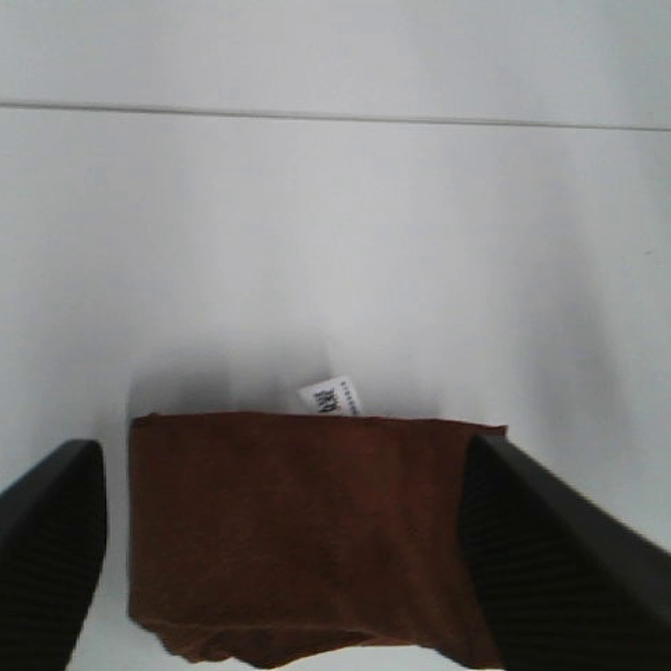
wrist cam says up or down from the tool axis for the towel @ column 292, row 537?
down

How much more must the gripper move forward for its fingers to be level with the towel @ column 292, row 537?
106 mm

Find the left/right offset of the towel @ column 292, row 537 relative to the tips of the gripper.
5 mm right

